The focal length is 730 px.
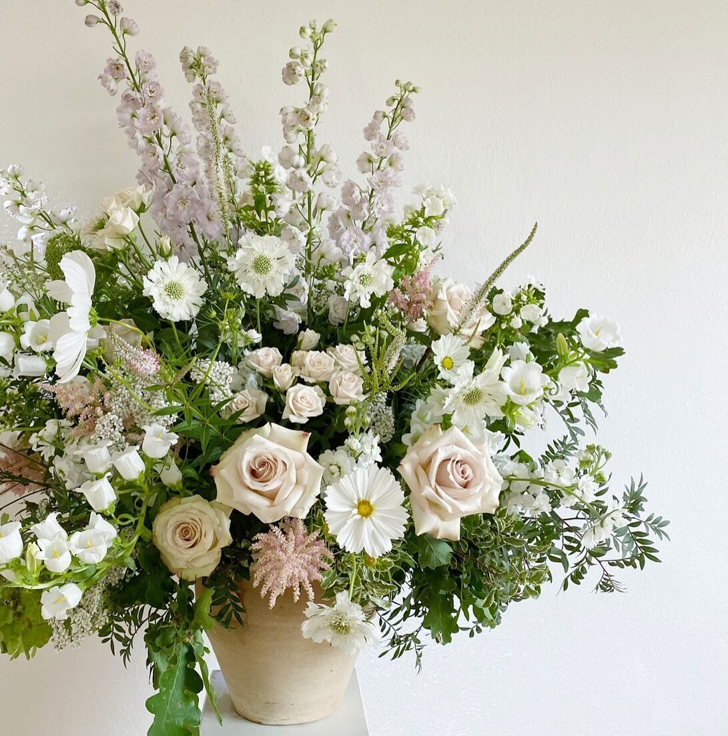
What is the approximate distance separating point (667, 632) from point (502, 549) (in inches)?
26.0

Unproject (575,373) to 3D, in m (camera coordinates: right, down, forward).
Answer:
(0.23, 0.01, 0.78)

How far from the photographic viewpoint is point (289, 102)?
1.12 metres

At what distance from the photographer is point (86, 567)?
0.63 meters

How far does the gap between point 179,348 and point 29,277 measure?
233mm

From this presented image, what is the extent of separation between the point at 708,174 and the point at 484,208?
1.23 ft

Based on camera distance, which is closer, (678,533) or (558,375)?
(558,375)

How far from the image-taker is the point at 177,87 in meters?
1.11

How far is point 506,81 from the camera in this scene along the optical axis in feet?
3.81

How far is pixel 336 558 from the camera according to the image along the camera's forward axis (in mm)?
768

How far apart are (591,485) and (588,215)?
0.55m

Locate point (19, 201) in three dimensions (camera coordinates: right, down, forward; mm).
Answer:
(-428, -207, 900)

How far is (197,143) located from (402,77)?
1.28 feet

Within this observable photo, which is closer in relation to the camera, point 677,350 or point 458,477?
point 458,477

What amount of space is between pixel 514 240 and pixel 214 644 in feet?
2.47

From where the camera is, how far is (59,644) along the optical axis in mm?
708

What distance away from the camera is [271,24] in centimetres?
112

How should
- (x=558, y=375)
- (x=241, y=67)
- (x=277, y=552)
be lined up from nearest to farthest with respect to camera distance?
(x=277, y=552), (x=558, y=375), (x=241, y=67)

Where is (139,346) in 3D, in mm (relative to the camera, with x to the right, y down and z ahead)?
(-232, -22, 751)

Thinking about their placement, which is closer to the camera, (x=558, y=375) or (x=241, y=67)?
(x=558, y=375)

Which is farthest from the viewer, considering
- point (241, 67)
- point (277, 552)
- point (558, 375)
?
point (241, 67)

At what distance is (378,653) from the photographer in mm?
1193

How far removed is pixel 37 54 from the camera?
109cm
